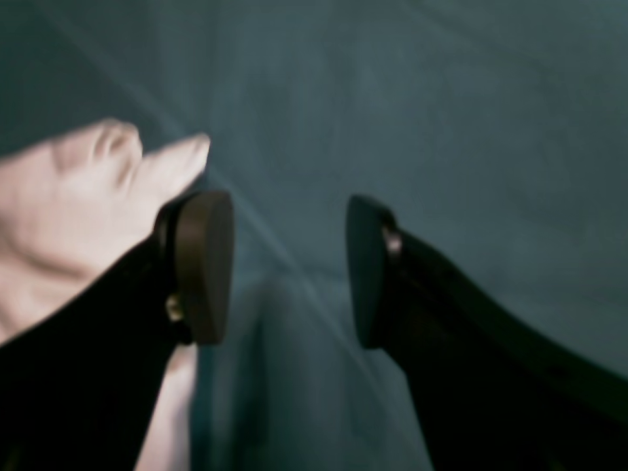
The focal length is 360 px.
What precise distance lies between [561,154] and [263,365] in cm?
15.0

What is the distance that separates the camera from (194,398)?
17.1cm

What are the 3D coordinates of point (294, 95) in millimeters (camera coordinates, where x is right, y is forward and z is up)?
(-10, 174, 68)

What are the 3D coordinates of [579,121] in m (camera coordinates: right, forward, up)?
(0.100, 0.143, 0.043)

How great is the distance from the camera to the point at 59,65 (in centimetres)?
21.7

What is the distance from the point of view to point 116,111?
201 millimetres

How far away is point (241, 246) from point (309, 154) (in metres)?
0.055

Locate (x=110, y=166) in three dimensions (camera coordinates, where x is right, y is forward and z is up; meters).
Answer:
(-0.109, 0.185, 0.037)

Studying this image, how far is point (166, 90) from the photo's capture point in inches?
7.57

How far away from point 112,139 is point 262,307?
12.3 centimetres

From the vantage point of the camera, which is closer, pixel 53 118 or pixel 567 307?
pixel 567 307

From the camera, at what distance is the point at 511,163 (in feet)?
0.483

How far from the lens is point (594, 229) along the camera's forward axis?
0.454 feet

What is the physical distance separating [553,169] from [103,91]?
233 millimetres

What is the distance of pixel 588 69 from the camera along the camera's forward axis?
5.68 inches

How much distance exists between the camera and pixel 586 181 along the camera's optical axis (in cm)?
14.0

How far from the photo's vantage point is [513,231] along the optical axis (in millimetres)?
145

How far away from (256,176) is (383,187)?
6.1 cm

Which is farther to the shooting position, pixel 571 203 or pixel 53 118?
pixel 53 118

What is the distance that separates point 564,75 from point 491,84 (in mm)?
26
